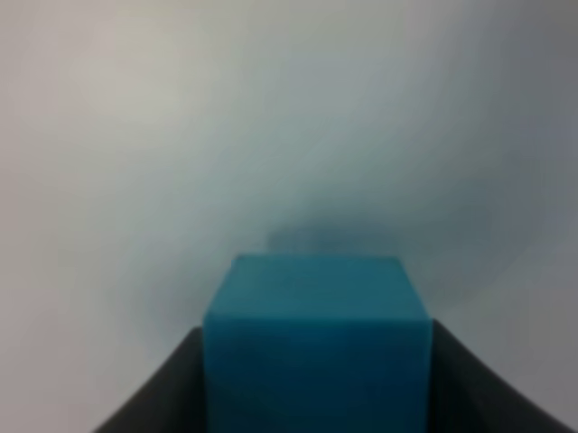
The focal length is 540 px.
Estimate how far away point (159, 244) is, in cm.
15.0
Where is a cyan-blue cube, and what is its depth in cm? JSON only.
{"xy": [318, 343], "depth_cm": 10.4}
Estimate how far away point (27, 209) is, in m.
0.148
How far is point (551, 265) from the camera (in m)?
0.148
